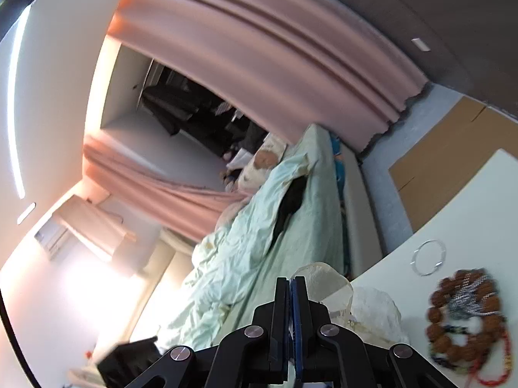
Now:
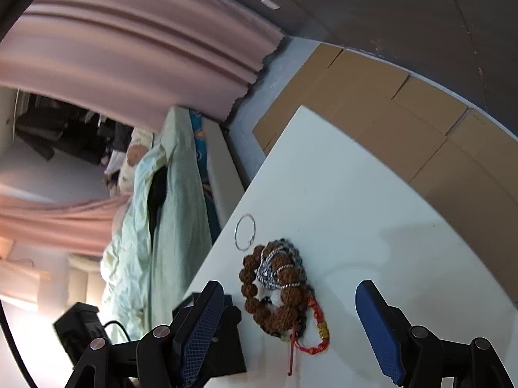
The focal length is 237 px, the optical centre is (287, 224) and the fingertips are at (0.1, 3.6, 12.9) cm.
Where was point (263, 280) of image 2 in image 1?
[459, 306]
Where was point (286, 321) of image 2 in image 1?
[477, 350]
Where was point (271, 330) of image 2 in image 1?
[452, 359]
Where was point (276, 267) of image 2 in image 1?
[483, 293]
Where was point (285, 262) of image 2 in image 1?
[491, 289]
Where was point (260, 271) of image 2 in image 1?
[458, 296]
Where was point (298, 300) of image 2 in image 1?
[495, 329]
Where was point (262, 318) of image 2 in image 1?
[445, 346]
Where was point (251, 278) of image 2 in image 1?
[441, 303]
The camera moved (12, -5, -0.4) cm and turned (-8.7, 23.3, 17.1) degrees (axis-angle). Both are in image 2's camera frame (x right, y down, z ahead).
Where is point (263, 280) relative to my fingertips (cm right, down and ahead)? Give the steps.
Match in image 1: (459, 306)
Lens distortion: too large to triangulate
Depth by eye ≈ 23.3 cm
Right of the camera ≈ -2.4 cm
Down from the camera ≈ 5.7 cm
From the fingertips = (right, down, depth) - fingertips = (-2.4, 5.7, 23.3) - (0.1, 3.6, 12.9) = (-2.5, 2.1, 10.4) cm
If I closed now, would that point be between the fingertips? no
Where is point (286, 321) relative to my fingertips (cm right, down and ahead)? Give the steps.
Match in image 1: (477, 350)
Lens distortion: too large to triangulate
Depth by eye ≈ 20.9 cm
Right of the camera ≈ 0.0 cm
Down from the camera ≈ 9.1 cm
From the fingertips = (right, down, depth) - fingertips = (0.0, 9.1, 20.9) - (0.1, 3.6, 12.9) = (-0.1, 5.5, 8.0) cm
If I closed now, would that point be between the fingertips? no
